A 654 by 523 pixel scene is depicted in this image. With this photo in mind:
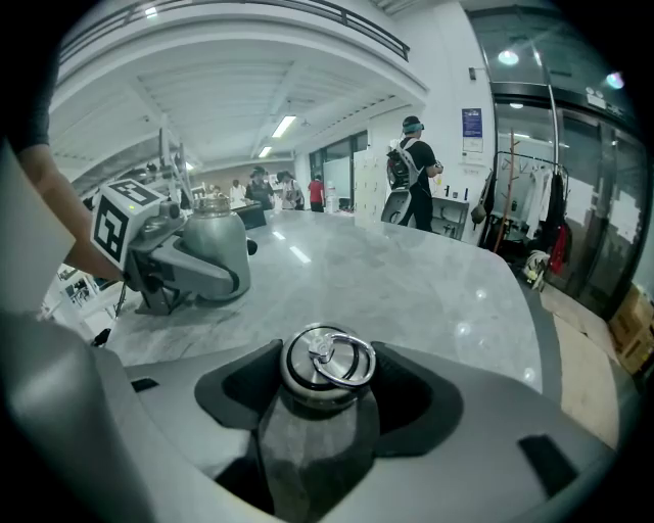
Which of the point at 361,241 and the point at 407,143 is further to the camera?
the point at 407,143

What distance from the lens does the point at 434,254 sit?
0.807 feet

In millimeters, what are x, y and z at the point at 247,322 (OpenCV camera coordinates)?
(-77, 54, 139)

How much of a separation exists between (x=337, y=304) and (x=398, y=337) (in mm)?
66

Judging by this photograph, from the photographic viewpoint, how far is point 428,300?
149mm

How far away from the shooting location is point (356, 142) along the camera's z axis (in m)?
3.51

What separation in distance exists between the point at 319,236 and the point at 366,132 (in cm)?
447.6

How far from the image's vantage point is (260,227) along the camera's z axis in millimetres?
527

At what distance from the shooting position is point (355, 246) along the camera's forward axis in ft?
0.98

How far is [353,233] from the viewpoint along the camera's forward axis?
1.234 ft

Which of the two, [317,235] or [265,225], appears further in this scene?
[265,225]

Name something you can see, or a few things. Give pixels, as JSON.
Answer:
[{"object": "ring handle", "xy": [329, 358]}, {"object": "cup", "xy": [213, 250]}]

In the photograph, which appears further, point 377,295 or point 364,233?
point 364,233

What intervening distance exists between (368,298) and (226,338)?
148 millimetres

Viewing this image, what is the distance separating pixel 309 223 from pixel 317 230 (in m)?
0.11

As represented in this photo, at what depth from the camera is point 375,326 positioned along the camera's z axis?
12.9 centimetres

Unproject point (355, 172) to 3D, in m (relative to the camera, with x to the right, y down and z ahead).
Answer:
(0.624, -2.057, 2.987)

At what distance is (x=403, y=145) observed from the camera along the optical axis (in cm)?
125.1
